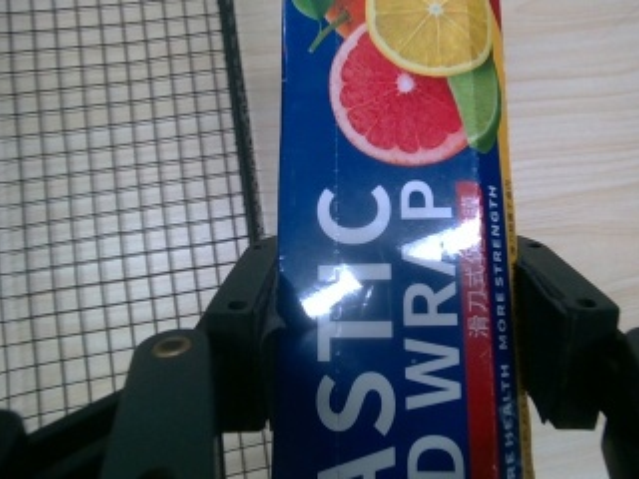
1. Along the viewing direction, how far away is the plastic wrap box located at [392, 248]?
8.1 centimetres.
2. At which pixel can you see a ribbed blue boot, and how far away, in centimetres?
I can't see the ribbed blue boot here.
